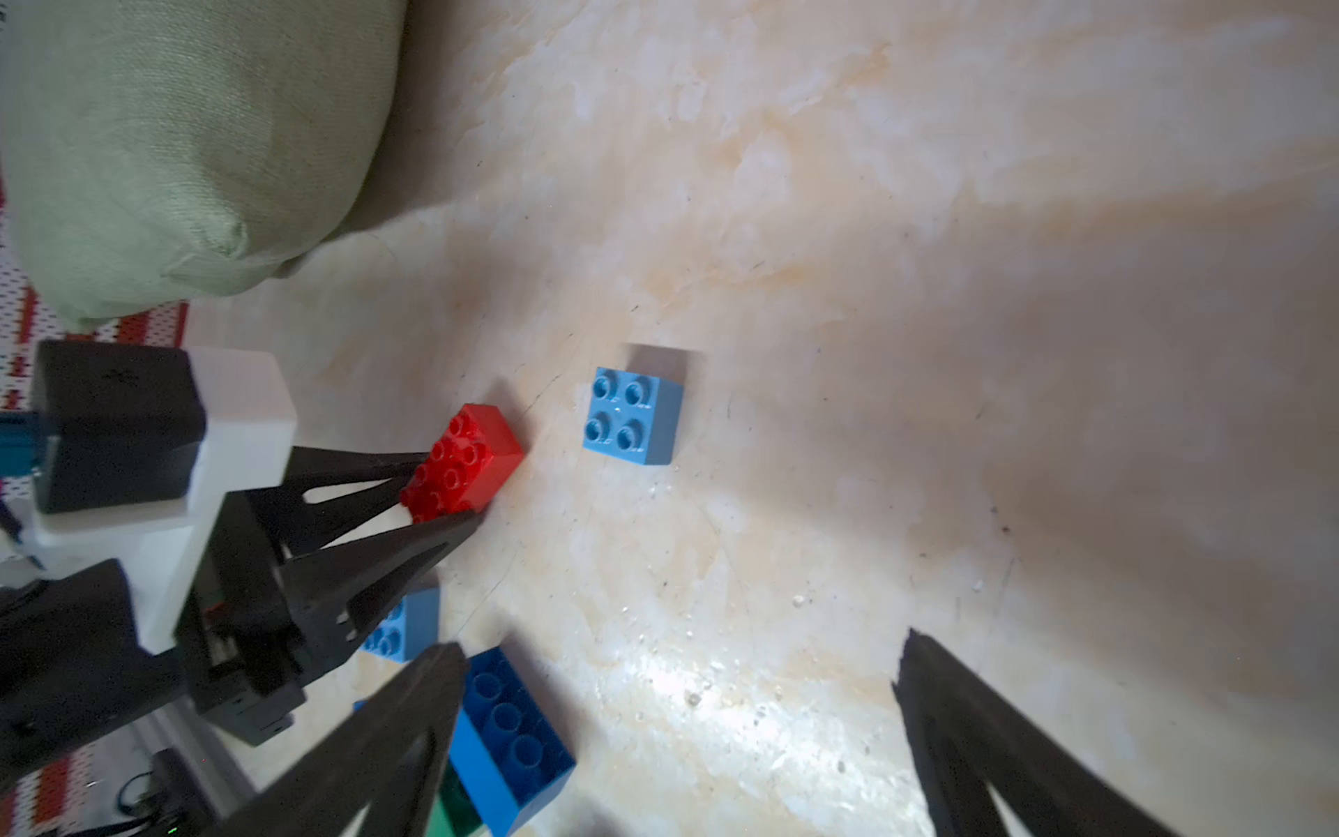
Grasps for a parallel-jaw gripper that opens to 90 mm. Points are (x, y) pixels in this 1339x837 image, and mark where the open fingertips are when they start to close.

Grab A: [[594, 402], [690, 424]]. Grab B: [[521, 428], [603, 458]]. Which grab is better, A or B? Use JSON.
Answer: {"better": "A", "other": "finger_hits_object"}

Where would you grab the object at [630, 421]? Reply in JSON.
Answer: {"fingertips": [[575, 437], [710, 441]]}

